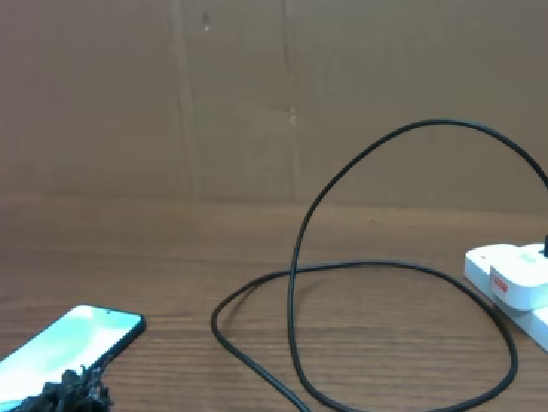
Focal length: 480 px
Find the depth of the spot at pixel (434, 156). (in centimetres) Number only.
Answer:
57.8
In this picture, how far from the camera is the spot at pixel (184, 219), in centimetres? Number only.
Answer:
63.7
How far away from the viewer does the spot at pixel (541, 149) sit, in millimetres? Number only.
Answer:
534
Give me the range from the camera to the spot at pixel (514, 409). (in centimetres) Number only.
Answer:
29.6
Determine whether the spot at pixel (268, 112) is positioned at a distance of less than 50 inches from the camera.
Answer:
yes
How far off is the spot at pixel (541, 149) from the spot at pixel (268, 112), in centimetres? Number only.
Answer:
33.7
